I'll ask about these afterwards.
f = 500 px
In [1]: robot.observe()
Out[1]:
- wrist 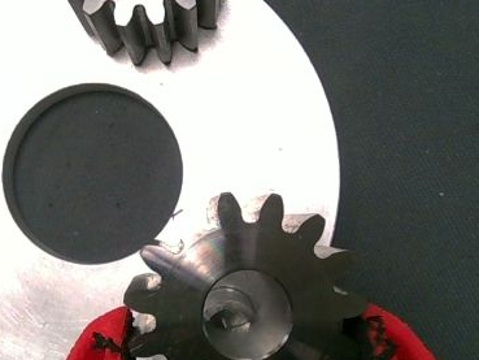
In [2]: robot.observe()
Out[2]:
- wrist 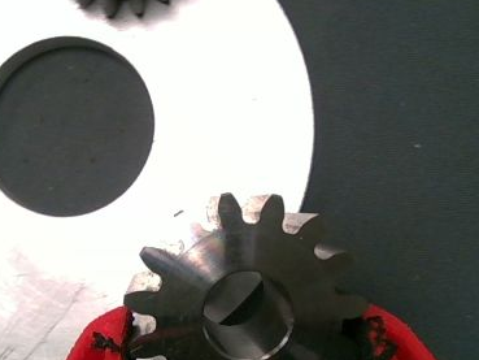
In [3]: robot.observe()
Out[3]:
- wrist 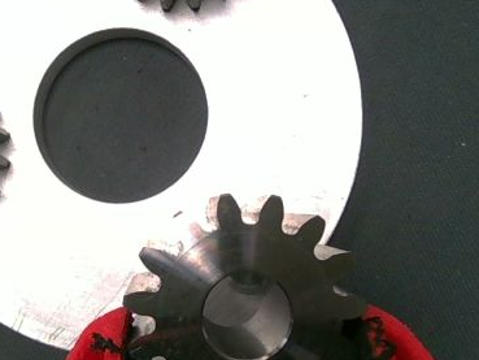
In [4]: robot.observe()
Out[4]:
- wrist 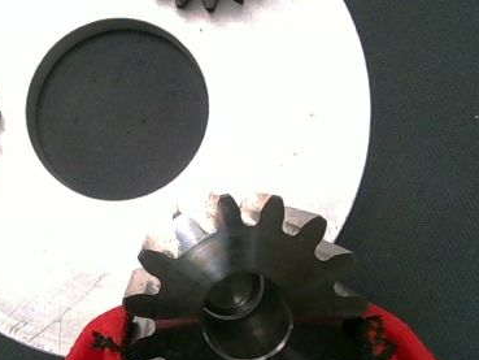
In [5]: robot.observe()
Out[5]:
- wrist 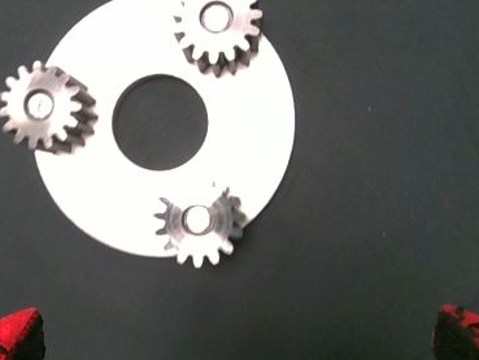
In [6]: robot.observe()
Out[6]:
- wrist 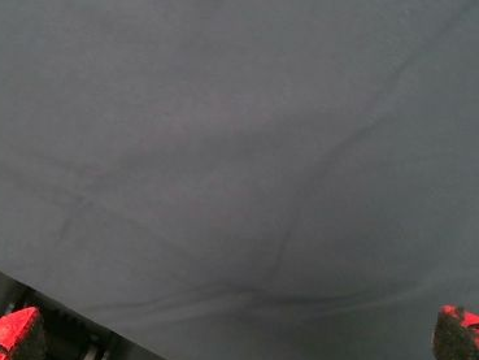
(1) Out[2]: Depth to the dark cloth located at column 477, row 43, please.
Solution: ~15.7 centimeters
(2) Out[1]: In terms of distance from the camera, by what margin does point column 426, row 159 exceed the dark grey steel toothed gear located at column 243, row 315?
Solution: ~6.7 centimeters
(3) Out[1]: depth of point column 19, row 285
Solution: ~13.6 centimeters
